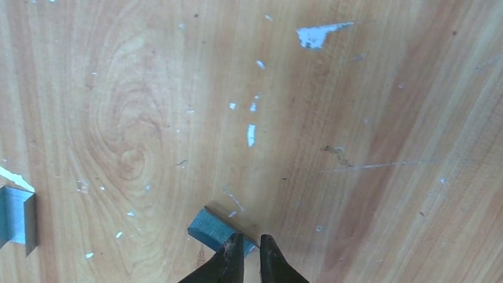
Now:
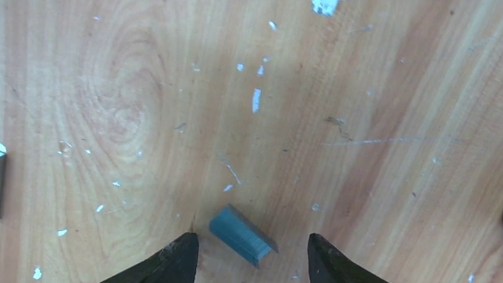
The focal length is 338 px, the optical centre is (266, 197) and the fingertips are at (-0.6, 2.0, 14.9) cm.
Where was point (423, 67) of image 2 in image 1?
[424, 90]
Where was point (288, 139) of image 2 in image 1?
[286, 169]
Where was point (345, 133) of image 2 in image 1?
[344, 160]
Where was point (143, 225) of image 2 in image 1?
[158, 247]
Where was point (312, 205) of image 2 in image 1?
[315, 227]
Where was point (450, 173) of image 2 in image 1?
[461, 192]
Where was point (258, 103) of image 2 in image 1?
[254, 137]
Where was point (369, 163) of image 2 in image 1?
[371, 186]
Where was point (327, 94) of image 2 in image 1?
[322, 125]
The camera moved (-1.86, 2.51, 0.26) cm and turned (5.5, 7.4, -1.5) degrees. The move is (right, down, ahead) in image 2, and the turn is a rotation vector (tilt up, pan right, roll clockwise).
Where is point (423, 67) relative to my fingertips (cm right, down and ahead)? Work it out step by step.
In image 1: (424, 90)
Lens distortion: small
Corrected for the turn = (424, 90) rotated by (-5.5, -7.4, 1.5) degrees = (373, 132)
Disparity in y = 132 - 67 = 65 px
Pixels from centre = 132 - 197 = -65 px
Depth = (focal length * move down - pixels from centre * move ahead) / disparity = (338 * 2.51 - (-65) * 0.26) / 65 = (848.38 - (-16.9)) / 65 = 865.28 / 65 = 13.3 cm
Right of the camera = (x - centre x) * depth / focal length = (423 - 266) * 13.3 / 338 = 6.2 cm
Down from the camera = (y - centre y) * depth / focal length = (67 - 197) * 13.3 / 338 = -5.1 cm
From the fingertips = (right, down, depth) - fingertips = (6.2, -5.1, 13.3) - (-0.6, 2.0, 14.9) = (6.8, -7.1, -1.6) cm
Between the fingers? no
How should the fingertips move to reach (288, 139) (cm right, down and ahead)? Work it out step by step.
In image 1: (286, 169)
Lens distortion: small
Corrected for the turn = (286, 169) rotated by (-5.5, -7.4, 1.5) degrees = (243, 202)
Disparity in y = 202 - 139 = 63 px
Pixels from centre = 202 - 197 = 5 px
Depth = (focal length * move down - pixels from centre * move ahead) / disparity = (338 * 2.51 - 5 * 0.26) / 63 = (848.38 - 1.3) / 63 = 847.08 / 63 = 13.4 cm
Right of the camera = (x - centre x) * depth / focal length = (288 - 266) * 13.4 / 338 = 0.9 cm
Down from the camera = (y - centre y) * depth / focal length = (139 - 197) * 13.4 / 338 = -2.3 cm
From the fingertips = (right, down, depth) - fingertips = (0.9, -2.3, 13.4) - (-0.6, 2.0, 14.9) = (1.5, -4.3, -1.5) cm
Between the fingers? no
